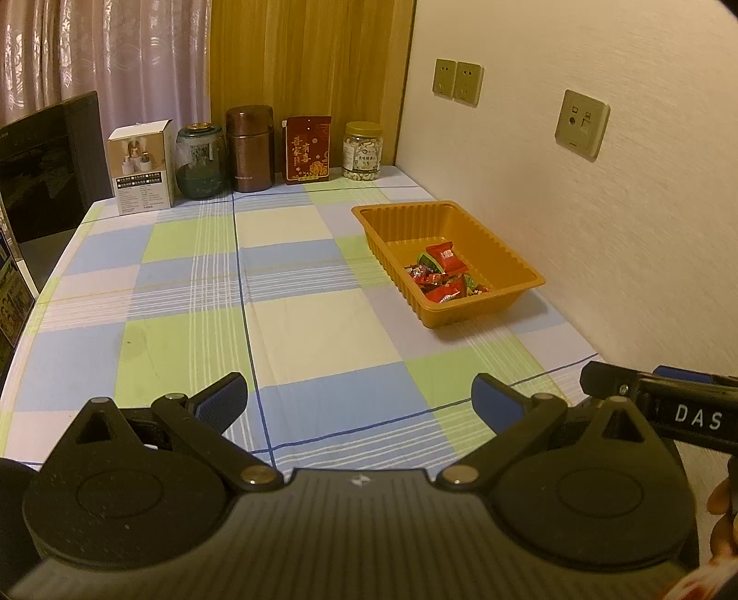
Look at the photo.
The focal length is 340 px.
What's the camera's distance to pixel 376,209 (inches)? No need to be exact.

23in

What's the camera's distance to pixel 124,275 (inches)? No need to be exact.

19in

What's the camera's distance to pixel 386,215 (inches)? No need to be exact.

23in

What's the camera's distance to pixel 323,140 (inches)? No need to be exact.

29in

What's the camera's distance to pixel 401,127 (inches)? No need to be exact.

35in

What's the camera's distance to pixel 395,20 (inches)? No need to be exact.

27in

